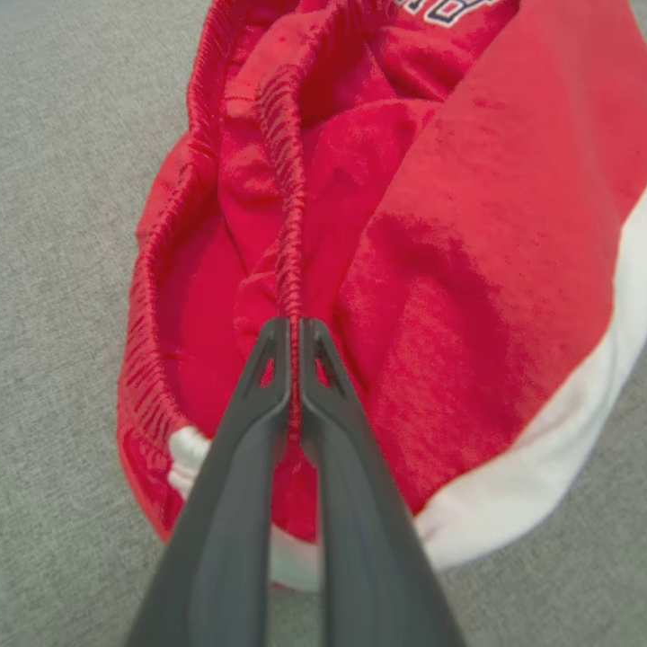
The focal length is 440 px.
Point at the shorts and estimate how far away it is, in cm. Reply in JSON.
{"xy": [491, 224], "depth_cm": 10.6}
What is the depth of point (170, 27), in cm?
22.6
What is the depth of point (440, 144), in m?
0.119
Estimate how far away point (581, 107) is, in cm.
12.0
